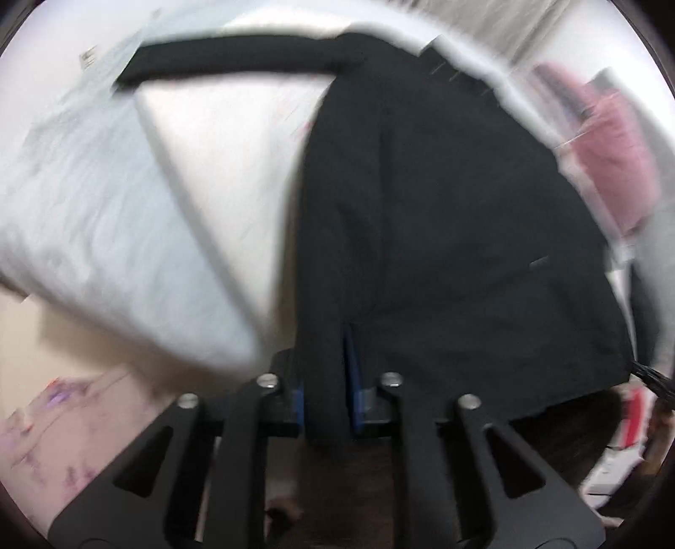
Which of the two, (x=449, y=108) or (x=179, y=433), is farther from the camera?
(x=449, y=108)

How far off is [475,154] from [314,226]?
0.527ft

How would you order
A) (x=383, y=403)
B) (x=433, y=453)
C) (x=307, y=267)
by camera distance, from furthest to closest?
(x=307, y=267), (x=383, y=403), (x=433, y=453)

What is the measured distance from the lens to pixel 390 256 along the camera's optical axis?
5.67 inches

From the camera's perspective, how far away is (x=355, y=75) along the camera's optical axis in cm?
18.2

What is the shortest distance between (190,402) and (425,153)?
0.200 m

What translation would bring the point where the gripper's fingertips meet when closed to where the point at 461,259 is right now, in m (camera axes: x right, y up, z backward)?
(0.087, 0.041, -0.024)

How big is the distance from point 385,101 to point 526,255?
0.172m

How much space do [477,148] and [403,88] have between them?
8.5 centimetres

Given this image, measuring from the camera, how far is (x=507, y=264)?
0.536 ft

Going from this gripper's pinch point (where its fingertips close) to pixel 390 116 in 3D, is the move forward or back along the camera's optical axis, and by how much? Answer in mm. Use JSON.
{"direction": "forward", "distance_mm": 46}

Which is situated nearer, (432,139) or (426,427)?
(426,427)

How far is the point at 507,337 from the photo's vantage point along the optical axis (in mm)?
147

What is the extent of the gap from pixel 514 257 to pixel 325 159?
15.9cm

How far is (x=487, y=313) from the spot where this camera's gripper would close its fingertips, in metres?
0.110

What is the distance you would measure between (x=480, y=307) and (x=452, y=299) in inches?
0.91

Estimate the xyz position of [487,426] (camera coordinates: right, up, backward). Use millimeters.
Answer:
(41, -41, -48)

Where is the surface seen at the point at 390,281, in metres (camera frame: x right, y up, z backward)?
(0.034, -0.007, -0.143)

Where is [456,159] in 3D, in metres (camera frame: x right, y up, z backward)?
(0.100, 0.086, -0.174)

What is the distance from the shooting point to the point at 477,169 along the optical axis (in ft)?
0.572

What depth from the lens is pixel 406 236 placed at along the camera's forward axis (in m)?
0.148

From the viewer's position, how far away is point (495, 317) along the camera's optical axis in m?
0.151

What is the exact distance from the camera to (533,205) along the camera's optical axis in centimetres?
17.8

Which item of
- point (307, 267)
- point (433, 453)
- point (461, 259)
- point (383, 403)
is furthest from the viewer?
point (461, 259)

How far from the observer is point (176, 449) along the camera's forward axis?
0.042 meters

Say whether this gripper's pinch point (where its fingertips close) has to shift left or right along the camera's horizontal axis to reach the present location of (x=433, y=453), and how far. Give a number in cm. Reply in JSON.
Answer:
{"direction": "right", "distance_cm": 2.2}
